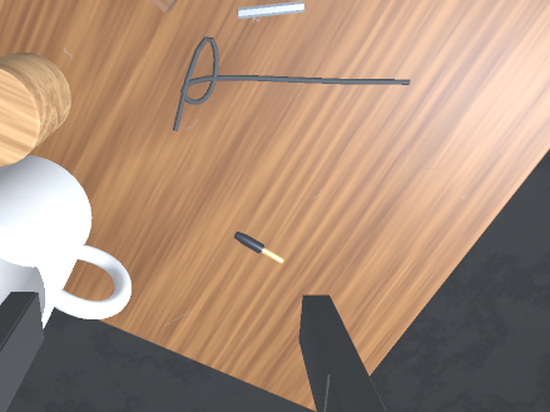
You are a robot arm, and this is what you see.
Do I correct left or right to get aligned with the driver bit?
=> Right
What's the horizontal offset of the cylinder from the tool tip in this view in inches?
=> 3.6 inches to the left
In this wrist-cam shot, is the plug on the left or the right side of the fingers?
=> Right
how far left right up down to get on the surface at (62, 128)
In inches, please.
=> 3.3 inches to the left; 0.2 inches up
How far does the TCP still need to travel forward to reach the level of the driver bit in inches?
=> 8.1 inches
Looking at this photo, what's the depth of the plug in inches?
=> 13.9 inches
